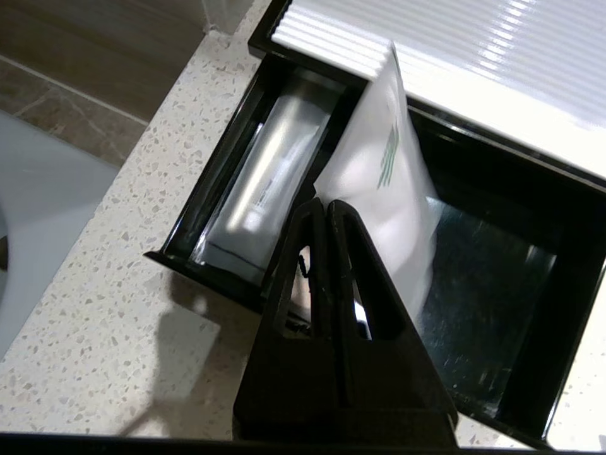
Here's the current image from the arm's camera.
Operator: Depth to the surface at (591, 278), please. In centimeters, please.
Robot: 20.3
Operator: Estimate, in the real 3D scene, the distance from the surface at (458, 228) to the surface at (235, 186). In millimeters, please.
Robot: 134
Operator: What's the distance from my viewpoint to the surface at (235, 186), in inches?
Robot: 9.5
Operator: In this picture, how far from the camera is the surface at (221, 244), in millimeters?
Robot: 236
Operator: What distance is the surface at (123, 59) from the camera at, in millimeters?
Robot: 568
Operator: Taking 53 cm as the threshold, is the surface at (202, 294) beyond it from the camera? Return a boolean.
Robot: False
